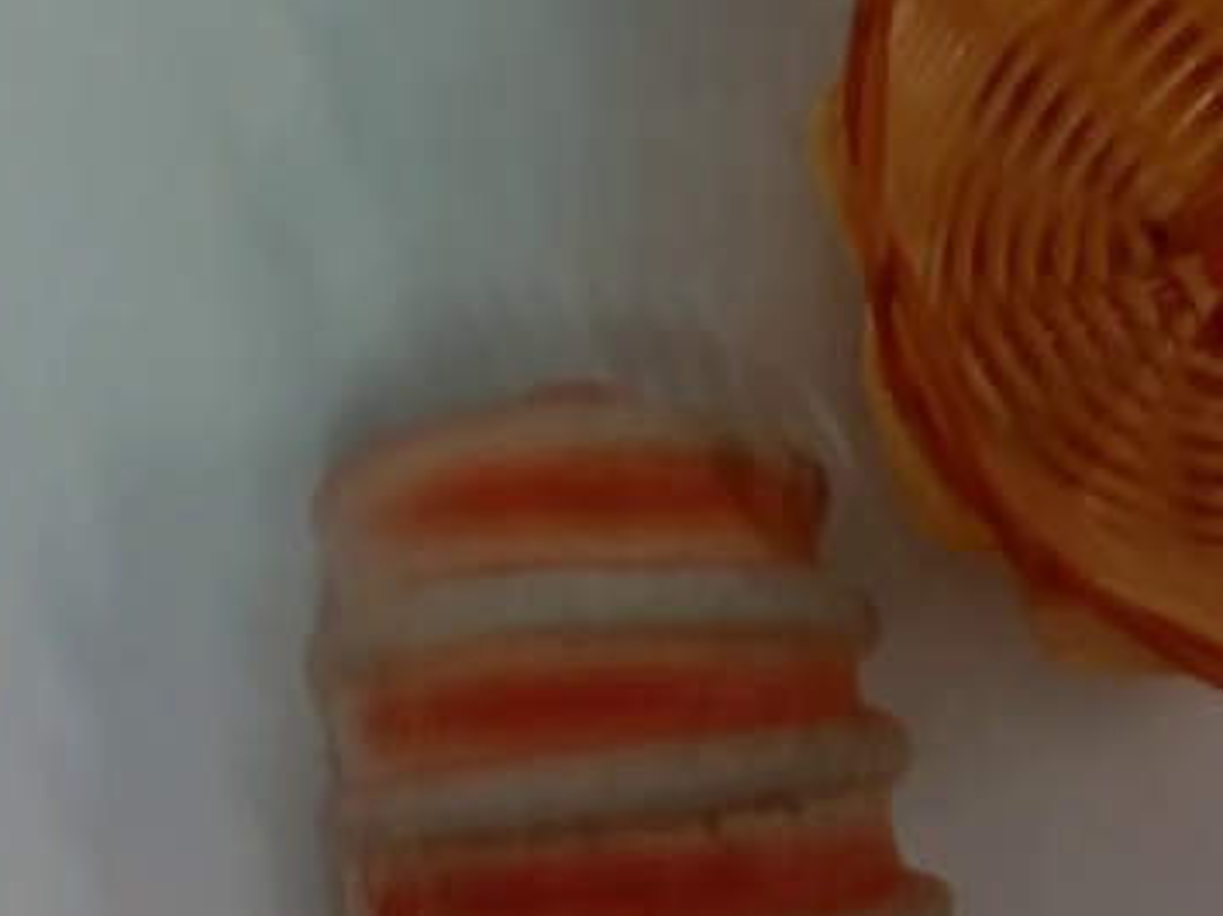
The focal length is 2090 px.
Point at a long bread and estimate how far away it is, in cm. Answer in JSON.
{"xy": [614, 773], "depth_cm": 19.1}
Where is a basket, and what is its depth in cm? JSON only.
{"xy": [1204, 156], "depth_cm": 25.2}
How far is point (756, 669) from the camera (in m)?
0.196
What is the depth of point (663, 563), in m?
0.198
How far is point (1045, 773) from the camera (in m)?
0.239
